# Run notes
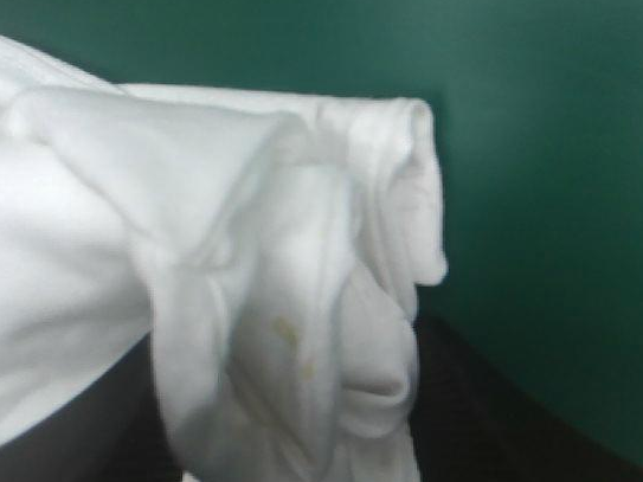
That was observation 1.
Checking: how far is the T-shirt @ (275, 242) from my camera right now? About 10.3 cm.
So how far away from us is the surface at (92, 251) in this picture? About 11.0 cm.
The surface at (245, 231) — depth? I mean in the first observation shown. About 10.2 cm.
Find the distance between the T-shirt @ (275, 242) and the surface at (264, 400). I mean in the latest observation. About 2.9 cm.
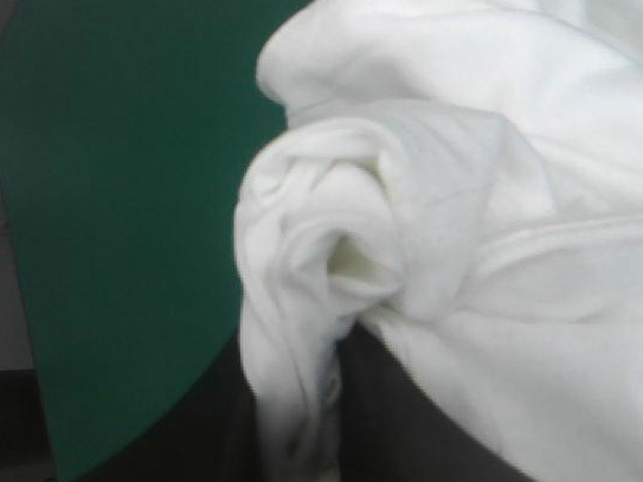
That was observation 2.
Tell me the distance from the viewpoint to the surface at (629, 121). About 12.8 cm.
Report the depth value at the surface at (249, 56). About 29.2 cm.
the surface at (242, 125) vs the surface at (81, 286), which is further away The surface at (81, 286).
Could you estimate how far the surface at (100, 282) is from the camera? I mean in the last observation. About 36.6 cm.
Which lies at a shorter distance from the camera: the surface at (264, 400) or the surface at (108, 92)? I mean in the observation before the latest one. The surface at (264, 400).
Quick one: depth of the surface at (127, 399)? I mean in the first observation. About 8.5 cm.
